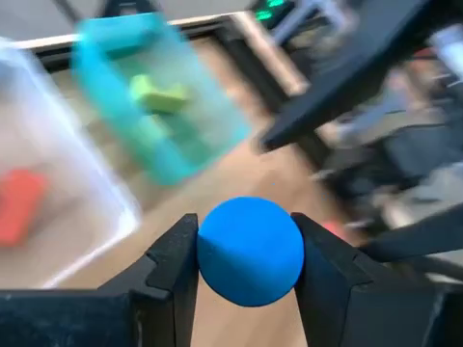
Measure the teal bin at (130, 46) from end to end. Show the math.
Physical size ≈ 20.1 cm
Endpoints: (99, 19), (209, 164)
Apparent size = √((209 - 99)² + (164 - 19)²) = 182 px
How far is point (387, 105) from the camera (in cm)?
140.0
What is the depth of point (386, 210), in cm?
52.6
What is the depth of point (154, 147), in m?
0.310
